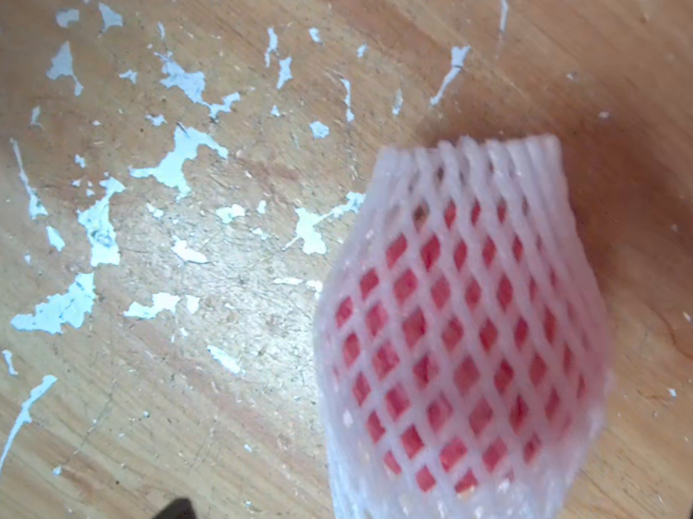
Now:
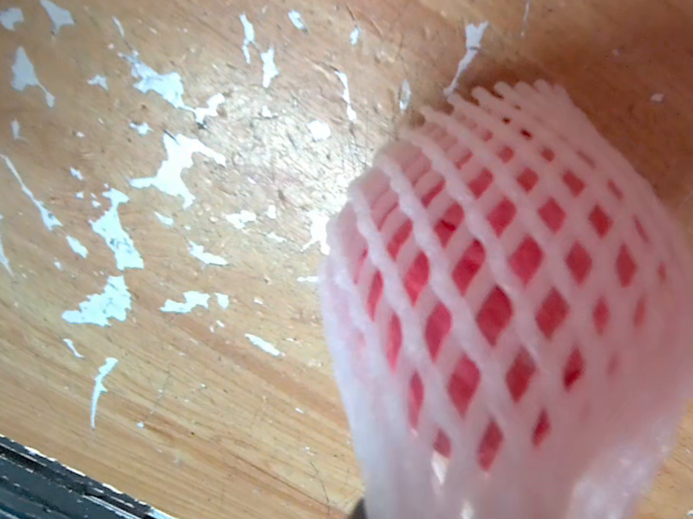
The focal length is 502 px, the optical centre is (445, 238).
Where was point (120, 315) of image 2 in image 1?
[76, 320]
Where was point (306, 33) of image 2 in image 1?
[321, 46]
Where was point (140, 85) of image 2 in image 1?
[166, 80]
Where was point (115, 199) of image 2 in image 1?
[111, 188]
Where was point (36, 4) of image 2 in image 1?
[94, 8]
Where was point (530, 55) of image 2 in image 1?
[502, 74]
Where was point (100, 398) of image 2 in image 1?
[19, 432]
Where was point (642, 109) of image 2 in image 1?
[593, 124]
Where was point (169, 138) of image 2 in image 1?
[180, 130]
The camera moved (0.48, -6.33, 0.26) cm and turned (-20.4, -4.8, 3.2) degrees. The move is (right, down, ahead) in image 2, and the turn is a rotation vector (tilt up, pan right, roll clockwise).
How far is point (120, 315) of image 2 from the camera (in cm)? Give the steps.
Match in image 1: (76, 320)
Lens distortion: small
With the camera's turn undone = (76, 320) rotated by (20.4, 4.8, -3.2) degrees = (137, 158)
Shift in y = 158 − 315 = -157 px
Pixels from centre = 158 − 238 = -80 px
Depth = (focal length × move down − pixels from centre × move ahead) ÷ shift = (502 × (-6.33) − (-80) × 0.26) ÷ (-157) = (-3177.66 − (-20.8)) ÷ (-157) = -3156.86 ÷ (-157) = 20.1 cm
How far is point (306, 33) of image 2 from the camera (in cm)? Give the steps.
Match in image 1: (321, 46)
Lens distortion: small, but non-square pixels can throw off triangulation
Depth by eye ≈ 14.3 cm
